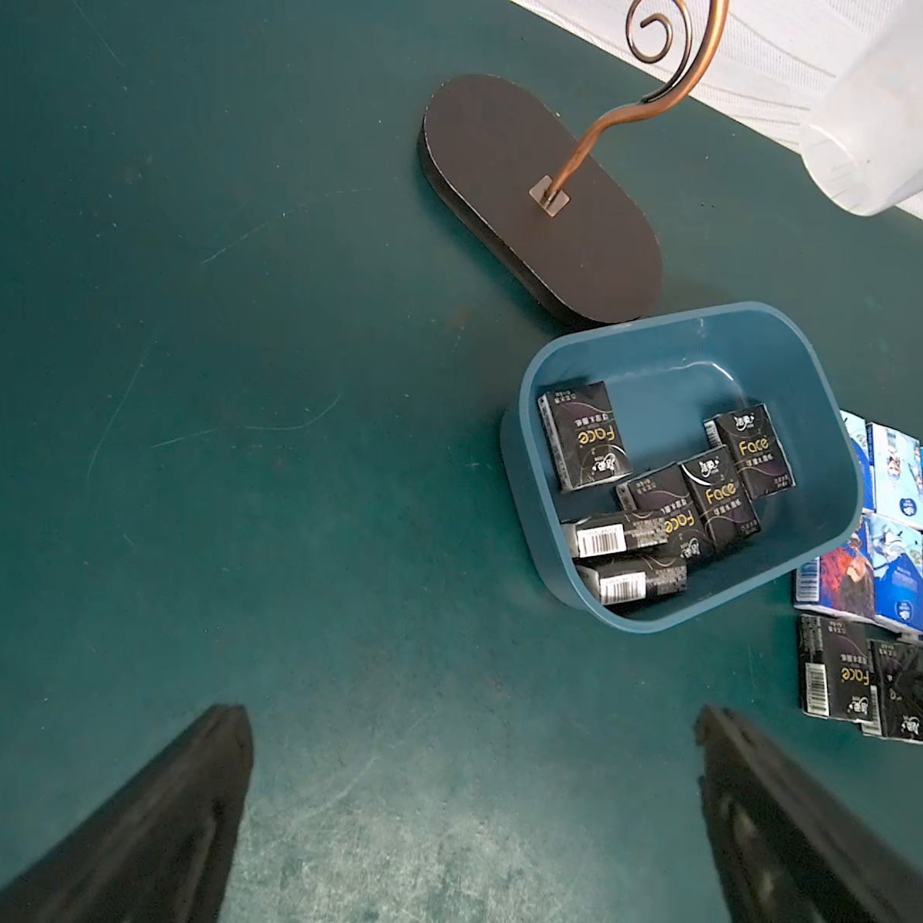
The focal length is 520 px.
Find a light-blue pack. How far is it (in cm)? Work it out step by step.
Pixel: (894, 450)
Edge pixels: (893, 429), (899, 522)
Apparent span = √((899 − 893)² + (522 − 429)²) = 93 px
Physical span ≈ 7.0 cm
Depth = focal length × physical span / apparent span = 520 × 7.0 / 93 = 39.1 cm
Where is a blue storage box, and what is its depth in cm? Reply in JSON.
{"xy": [700, 363], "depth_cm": 40.0}
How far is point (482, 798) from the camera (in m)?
0.29
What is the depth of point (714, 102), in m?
0.48
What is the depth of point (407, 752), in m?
0.28
